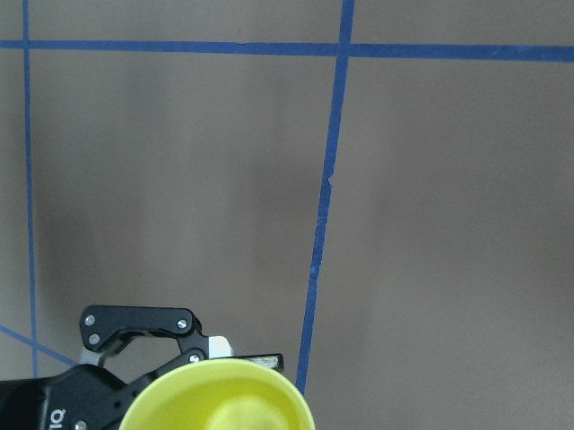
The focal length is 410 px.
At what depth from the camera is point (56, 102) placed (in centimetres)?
48.6

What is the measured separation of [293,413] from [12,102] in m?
0.537

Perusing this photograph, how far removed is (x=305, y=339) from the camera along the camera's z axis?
1.256 ft

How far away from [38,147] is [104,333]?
0.394 m

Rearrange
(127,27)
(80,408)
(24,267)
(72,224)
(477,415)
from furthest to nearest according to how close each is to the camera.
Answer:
(24,267) → (72,224) → (127,27) → (477,415) → (80,408)

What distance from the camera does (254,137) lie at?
376 millimetres

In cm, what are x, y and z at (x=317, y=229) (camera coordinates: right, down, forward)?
(2.7, 1.4, 36.1)

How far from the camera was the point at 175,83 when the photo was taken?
40.6cm

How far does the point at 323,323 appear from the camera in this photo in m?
0.372

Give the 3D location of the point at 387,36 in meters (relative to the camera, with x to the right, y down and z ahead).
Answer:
(0.076, -0.134, 0.312)

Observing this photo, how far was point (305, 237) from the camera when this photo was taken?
0.367 meters

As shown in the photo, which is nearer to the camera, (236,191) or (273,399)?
(273,399)

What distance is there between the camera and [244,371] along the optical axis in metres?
0.190

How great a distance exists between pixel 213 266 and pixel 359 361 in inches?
6.55

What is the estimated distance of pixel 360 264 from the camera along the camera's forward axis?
13.70 inches

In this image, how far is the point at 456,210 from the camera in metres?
0.309

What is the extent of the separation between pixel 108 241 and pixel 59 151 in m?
0.126

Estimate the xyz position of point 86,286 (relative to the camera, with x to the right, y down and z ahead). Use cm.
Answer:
(-24.8, 9.0, 51.0)

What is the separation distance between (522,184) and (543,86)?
0.066 metres

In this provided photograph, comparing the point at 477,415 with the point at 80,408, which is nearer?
the point at 80,408

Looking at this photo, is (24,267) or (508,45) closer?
(508,45)

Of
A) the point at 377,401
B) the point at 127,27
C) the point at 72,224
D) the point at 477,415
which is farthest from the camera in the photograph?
the point at 72,224

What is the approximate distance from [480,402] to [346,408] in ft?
0.374
